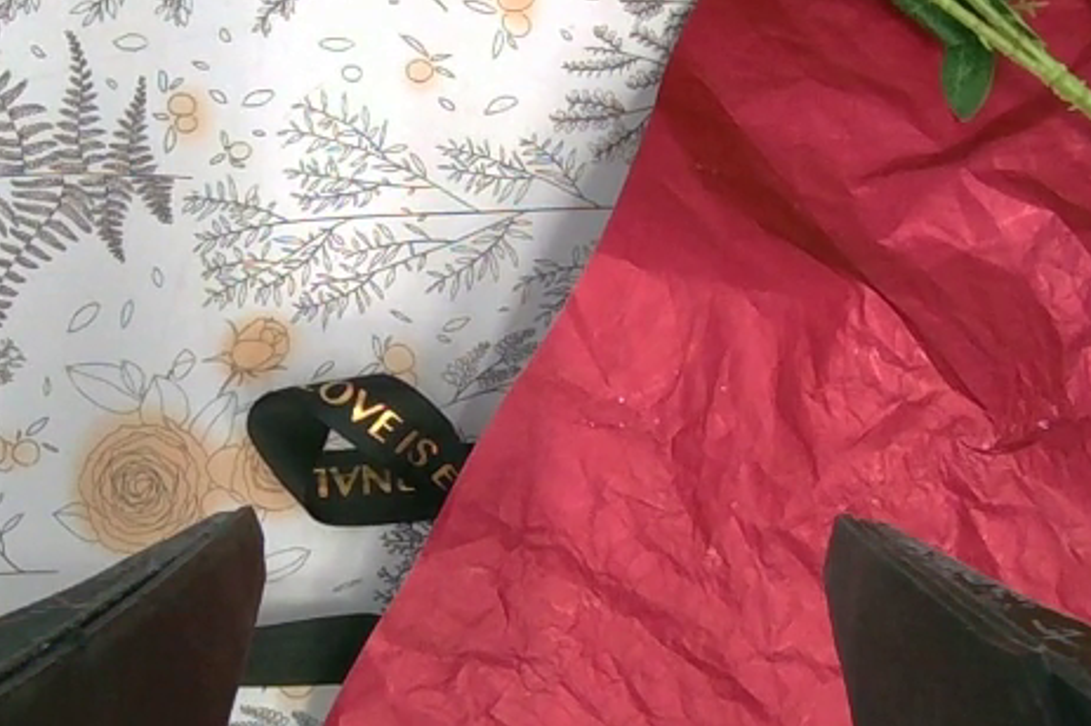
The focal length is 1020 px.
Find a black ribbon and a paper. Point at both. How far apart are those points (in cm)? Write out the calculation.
Black ribbon: at (380, 482), depth ≈ 30.9 cm
Paper: at (894, 328), depth ≈ 32.6 cm
Gap across the image ≈ 16.9 cm
Depth gap = 32.6 − 30.9 = 1.7 cm
Total distance = √(gap across the image² + depth gap²) = √(16.9² + 1.7²) = 17.0 cm
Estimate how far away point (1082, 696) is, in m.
0.08
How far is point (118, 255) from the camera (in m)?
0.32
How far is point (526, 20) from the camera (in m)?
0.34
